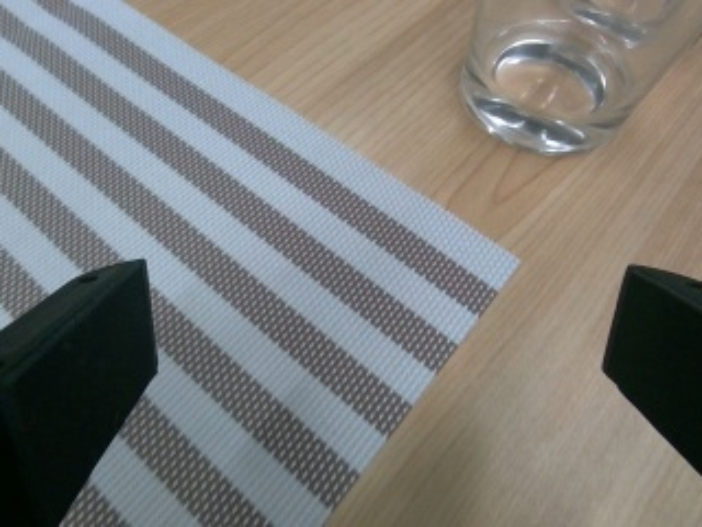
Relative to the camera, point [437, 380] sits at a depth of 0.135 metres.
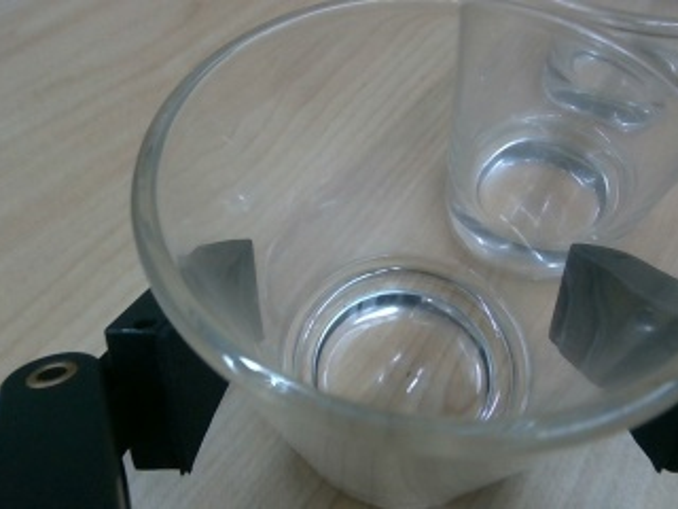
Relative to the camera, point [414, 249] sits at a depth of 0.143 metres.
